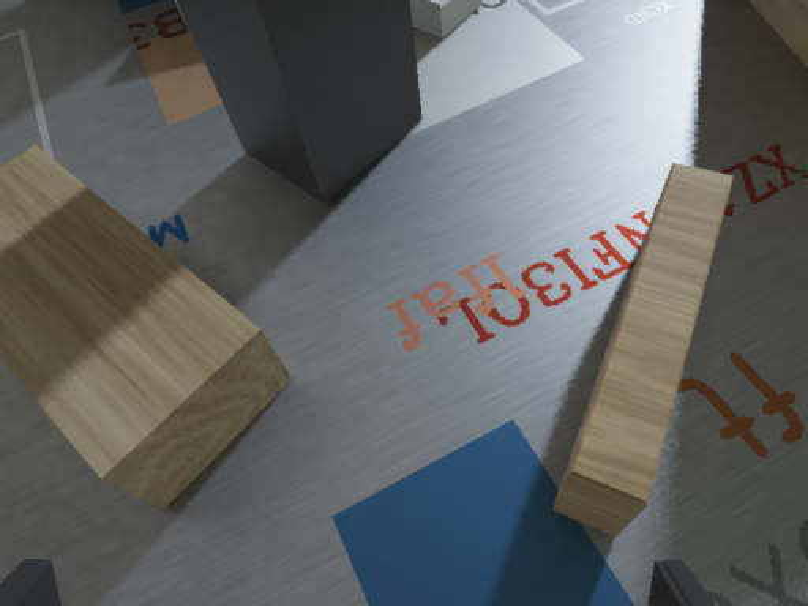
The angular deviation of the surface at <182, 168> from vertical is 90 deg.
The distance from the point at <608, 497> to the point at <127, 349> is 132 mm.
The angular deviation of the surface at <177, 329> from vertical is 90 deg.
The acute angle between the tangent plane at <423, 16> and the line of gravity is 0 deg.
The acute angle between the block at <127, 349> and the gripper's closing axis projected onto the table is 41 deg.
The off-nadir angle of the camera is 33 deg.
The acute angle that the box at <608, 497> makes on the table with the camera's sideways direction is 64 deg.
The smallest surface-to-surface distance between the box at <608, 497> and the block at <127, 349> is 89 mm.
